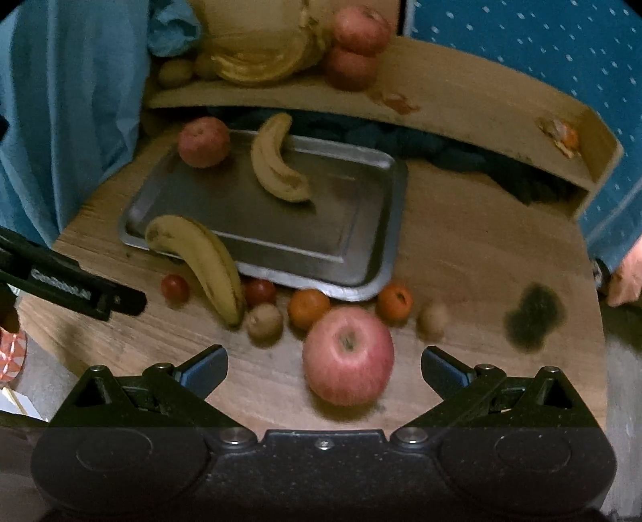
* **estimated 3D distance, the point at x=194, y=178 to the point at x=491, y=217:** 14 inches
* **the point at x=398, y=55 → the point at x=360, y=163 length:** 7 inches
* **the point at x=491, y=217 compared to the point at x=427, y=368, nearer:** the point at x=427, y=368
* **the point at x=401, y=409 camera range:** 8 inches
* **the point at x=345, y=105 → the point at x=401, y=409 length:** 13 inches
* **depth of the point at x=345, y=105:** 12 inches
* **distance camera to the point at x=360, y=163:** 13 inches
